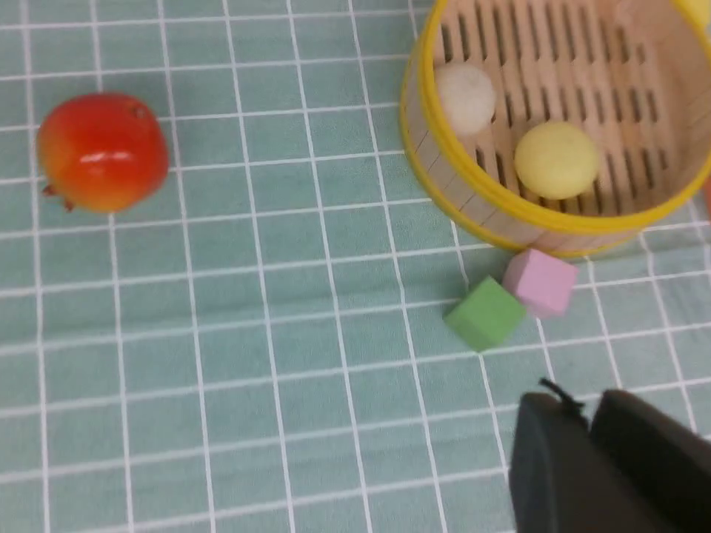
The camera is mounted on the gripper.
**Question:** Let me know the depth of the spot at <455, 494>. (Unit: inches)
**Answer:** 17 inches

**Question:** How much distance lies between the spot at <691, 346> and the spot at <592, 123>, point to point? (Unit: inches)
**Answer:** 7 inches

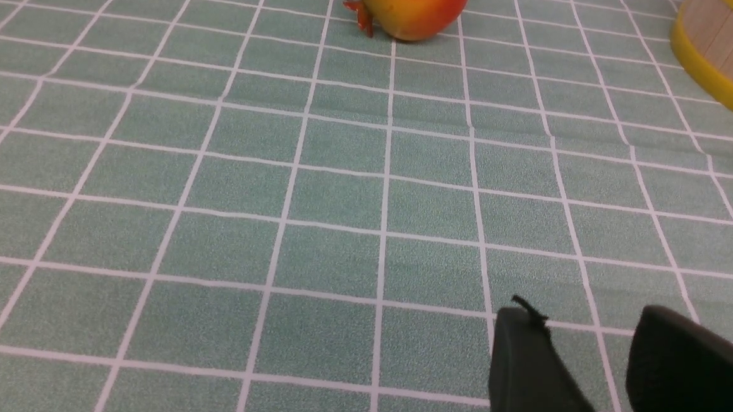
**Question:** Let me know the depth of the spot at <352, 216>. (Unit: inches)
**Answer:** 11 inches

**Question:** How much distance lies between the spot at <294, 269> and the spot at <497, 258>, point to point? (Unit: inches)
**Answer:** 4 inches

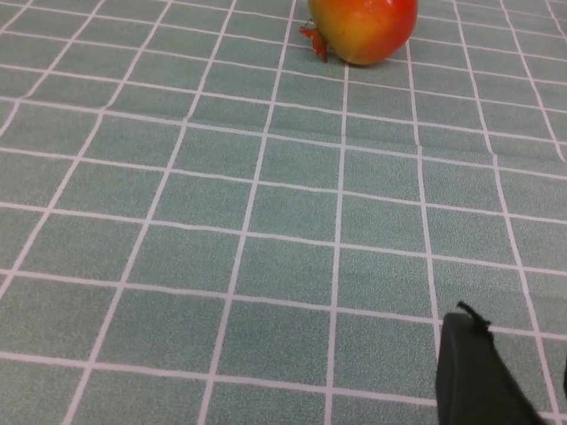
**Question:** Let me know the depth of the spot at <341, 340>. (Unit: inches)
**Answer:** 9 inches

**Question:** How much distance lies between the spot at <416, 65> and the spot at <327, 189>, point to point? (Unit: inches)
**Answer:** 7 inches

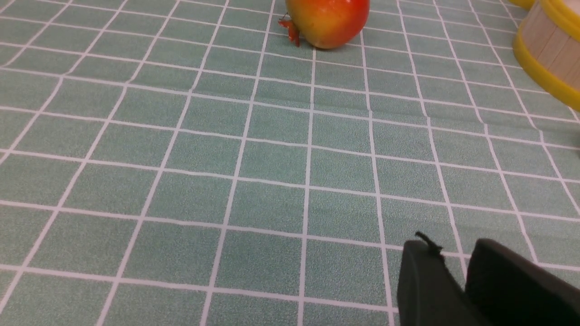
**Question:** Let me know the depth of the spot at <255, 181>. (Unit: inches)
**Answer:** 11 inches

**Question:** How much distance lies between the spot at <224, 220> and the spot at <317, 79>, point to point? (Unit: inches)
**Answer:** 7 inches

